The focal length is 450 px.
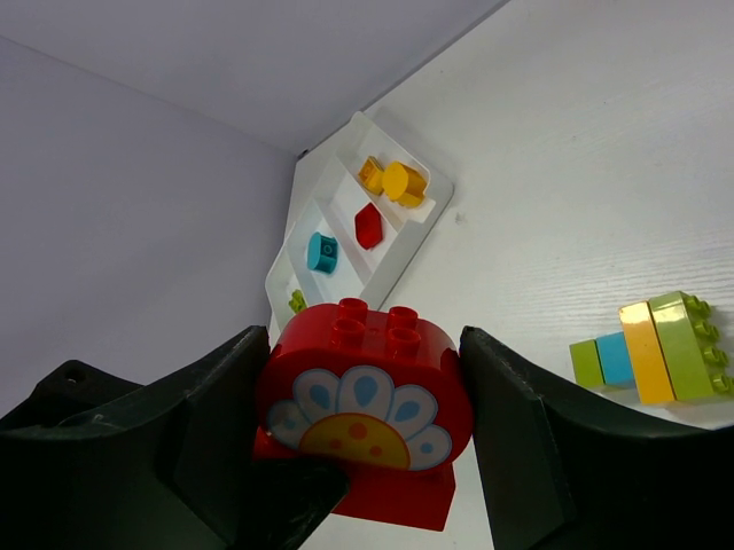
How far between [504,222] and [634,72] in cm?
16.2

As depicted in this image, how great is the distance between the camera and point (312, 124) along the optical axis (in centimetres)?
85.3

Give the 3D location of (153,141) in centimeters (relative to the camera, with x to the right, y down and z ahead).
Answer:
(-38.5, -24.1, 82.2)

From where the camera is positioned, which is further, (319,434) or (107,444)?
(319,434)

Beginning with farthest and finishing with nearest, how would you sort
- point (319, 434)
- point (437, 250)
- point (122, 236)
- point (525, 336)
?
point (122, 236) → point (437, 250) → point (525, 336) → point (319, 434)

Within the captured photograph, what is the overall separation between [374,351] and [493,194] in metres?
0.38

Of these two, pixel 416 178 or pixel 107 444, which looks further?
pixel 416 178

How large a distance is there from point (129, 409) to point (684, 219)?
1.158ft

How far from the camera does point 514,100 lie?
0.47 metres

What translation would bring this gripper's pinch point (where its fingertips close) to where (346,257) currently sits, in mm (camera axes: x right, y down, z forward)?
(-23, -43, 492)

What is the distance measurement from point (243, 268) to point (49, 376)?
2.343ft

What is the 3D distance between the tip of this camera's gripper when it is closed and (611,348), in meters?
0.22

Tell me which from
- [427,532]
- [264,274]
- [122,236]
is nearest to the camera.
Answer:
[427,532]

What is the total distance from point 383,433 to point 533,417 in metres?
0.06

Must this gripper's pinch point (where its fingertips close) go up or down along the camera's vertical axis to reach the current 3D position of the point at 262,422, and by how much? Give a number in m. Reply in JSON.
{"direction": "down", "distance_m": 0.022}

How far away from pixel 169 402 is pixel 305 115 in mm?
808

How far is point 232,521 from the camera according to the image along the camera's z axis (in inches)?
4.35

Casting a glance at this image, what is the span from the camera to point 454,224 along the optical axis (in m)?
0.50

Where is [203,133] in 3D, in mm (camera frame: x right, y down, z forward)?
(-311, -273, 878)

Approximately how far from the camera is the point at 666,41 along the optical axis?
13.73 inches

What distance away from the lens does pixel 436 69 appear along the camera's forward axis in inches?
23.77

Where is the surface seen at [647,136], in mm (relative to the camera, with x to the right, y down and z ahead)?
(218, -105, 343)

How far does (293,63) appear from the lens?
0.70m

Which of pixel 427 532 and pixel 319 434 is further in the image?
pixel 427 532

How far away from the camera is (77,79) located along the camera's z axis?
766 mm

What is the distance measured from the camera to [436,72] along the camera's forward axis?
60.2 cm

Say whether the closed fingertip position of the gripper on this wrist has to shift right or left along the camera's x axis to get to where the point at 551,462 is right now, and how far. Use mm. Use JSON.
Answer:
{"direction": "right", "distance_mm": 31}
